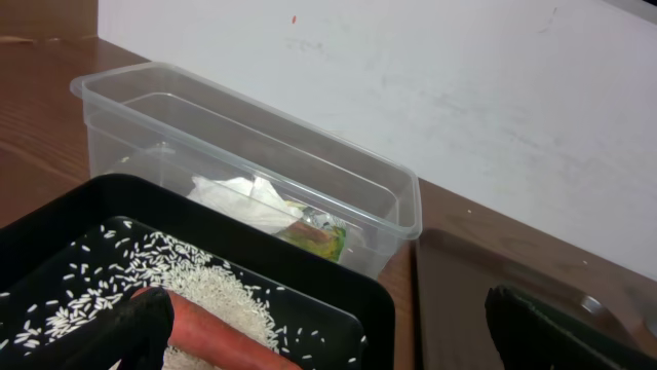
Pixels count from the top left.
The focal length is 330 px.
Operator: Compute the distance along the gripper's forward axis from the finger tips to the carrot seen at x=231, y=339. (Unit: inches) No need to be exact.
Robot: 3 in.
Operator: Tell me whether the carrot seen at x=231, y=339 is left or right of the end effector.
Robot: Left.
